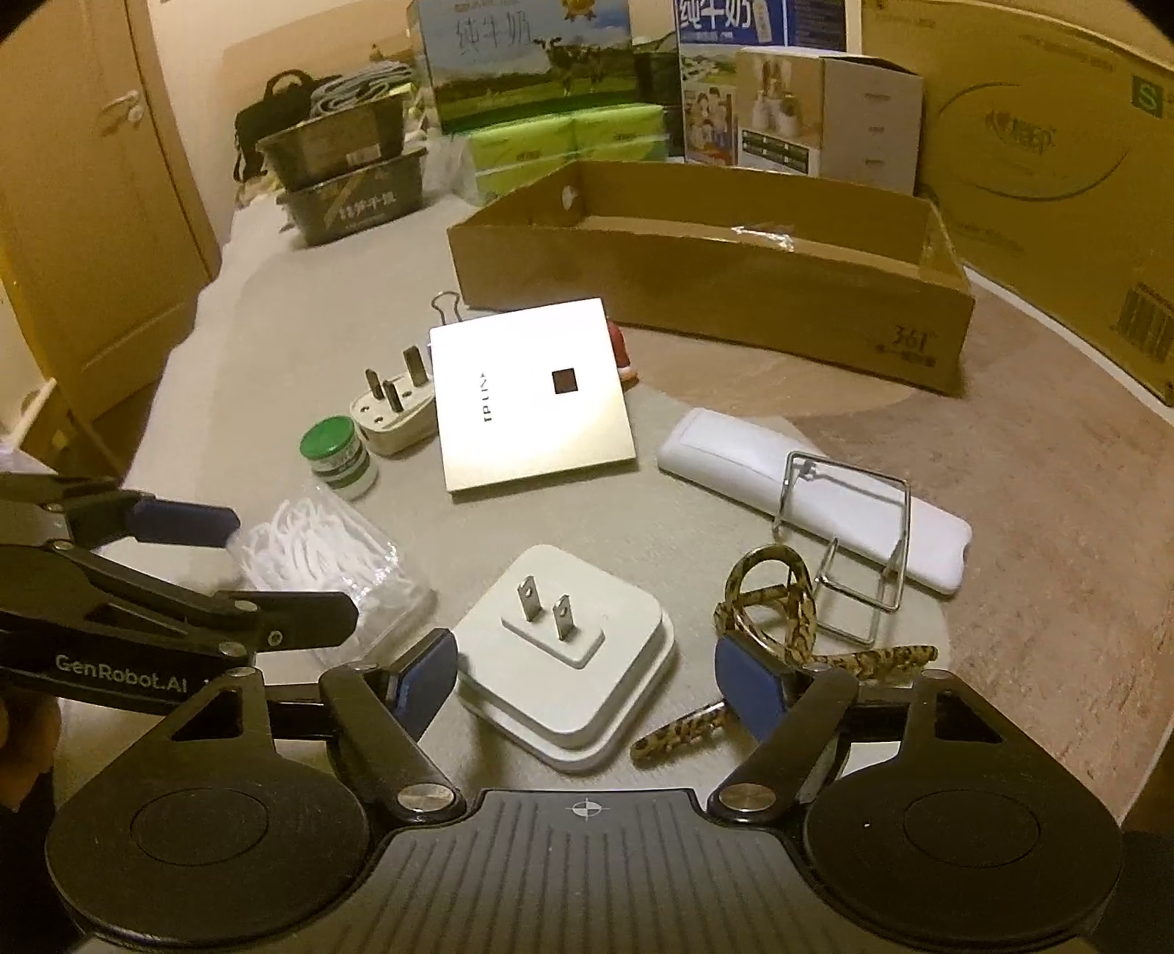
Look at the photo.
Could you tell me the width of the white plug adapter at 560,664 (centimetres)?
6cm, roughly.
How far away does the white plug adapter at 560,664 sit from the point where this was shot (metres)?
0.16m, roughly.
